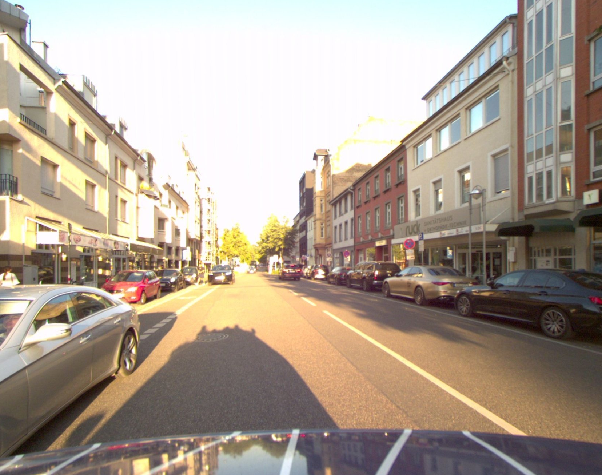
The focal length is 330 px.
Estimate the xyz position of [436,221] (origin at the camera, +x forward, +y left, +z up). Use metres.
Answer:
(17.29, -6.97, 0.75)

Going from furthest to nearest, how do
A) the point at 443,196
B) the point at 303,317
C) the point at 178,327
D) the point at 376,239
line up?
the point at 376,239 > the point at 443,196 > the point at 303,317 > the point at 178,327

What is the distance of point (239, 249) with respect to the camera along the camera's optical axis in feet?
211

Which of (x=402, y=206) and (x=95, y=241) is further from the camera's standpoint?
(x=402, y=206)

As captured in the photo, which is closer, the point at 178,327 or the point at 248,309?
the point at 178,327

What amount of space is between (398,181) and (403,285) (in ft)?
43.6

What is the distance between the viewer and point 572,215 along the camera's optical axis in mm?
11147

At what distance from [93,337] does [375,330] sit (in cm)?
591

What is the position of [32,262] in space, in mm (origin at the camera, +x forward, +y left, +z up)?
(14820, 12175, -1145)

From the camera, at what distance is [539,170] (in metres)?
12.2

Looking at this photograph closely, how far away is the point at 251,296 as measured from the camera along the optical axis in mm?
16405

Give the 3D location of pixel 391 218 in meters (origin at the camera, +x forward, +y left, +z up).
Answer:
(26.32, -7.07, 1.43)

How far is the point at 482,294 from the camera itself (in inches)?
345

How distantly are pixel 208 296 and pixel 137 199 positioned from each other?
1437cm

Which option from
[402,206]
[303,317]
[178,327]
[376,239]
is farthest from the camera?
[376,239]

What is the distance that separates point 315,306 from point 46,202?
13.3 m

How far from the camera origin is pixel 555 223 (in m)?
11.2

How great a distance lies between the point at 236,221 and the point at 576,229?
61938 millimetres

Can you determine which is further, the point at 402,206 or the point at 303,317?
the point at 402,206

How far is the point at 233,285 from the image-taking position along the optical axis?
25.1 m

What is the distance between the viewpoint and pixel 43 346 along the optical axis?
2725mm

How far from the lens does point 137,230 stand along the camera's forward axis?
27.0 metres

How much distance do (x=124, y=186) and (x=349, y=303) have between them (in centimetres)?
1978
